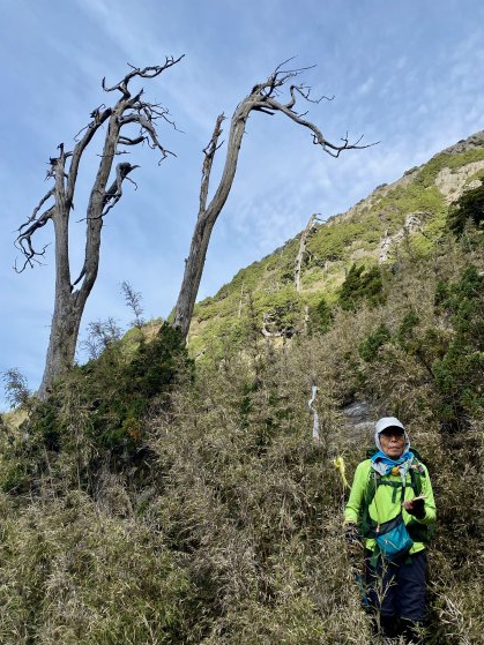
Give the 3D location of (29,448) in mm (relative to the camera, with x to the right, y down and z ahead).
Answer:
(-2454, 1455, 5857)

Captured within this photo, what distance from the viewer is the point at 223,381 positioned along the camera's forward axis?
210 inches

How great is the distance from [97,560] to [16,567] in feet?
2.31

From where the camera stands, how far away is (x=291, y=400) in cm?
473

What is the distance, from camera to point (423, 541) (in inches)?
119

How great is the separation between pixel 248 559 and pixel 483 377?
245 cm

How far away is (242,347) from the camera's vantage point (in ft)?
22.9

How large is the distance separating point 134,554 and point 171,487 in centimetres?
104

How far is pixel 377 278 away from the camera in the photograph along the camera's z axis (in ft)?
47.1

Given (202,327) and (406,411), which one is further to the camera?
(202,327)

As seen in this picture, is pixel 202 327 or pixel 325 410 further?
pixel 202 327

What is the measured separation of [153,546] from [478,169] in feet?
141

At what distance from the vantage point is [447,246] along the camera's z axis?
1048 centimetres

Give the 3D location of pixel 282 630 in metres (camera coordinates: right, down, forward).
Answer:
(0.20, 1.50, 2.47)

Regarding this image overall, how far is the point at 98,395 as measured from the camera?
625 cm

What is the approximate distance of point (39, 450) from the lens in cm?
573

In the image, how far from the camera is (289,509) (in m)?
3.41

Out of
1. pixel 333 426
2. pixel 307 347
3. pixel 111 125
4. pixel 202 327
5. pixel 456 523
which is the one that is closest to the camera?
pixel 456 523

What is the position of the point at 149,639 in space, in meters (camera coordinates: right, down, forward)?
(-0.54, 1.85, 2.96)

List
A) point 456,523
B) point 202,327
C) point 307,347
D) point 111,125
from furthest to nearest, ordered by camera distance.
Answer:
point 202,327
point 111,125
point 307,347
point 456,523

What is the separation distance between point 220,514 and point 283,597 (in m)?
0.85

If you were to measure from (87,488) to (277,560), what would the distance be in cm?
285

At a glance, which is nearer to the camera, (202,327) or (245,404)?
(245,404)
